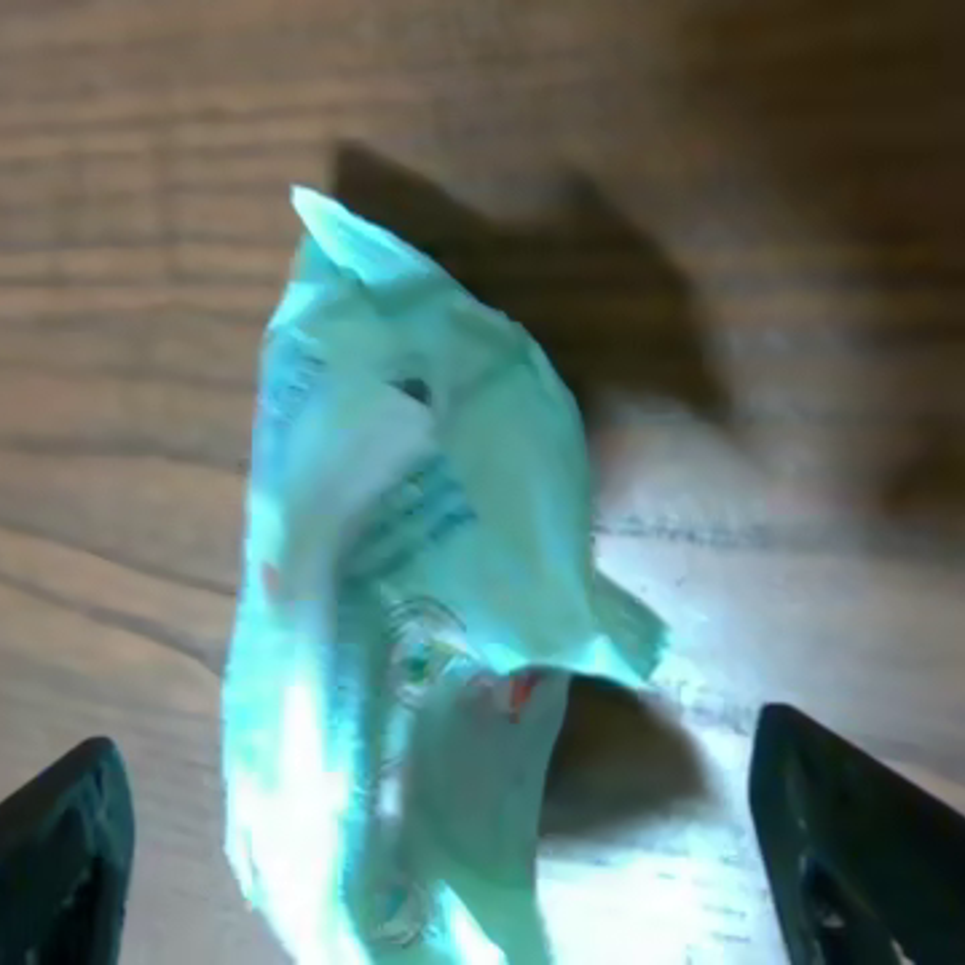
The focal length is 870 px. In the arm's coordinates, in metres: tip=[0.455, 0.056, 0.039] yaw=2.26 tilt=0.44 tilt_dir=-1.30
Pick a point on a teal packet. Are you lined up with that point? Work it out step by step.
Teal packet: pixel (427, 593)
Spot straight below the gripper: (465, 728)
Gap right in the picture: about -0.004 m
Gap up in the picture: about 0.019 m
Picture right, in the arm's axes = (cos(yaw), sin(yaw)) = (cos(2.26), sin(2.26)) = (-0.636, 0.772)
Picture up, in the arm's axes = (-sin(yaw), cos(yaw)) = (-0.772, -0.636)
Move = gap right * picture right + gap up * picture up = -0.004 * (-0.636, 0.772) + 0.019 * (-0.772, -0.636) = (-0.012, -0.015) m
Target = tip + move = (0.455, 0.056) + (-0.012, -0.015) = (0.443, 0.041) m
Distance to move = sqrt((-0.012)^2 + (-0.015)^2) = 0.019 m
Lined up (within 0.02 m)? 0.019 < 0.02, so yes
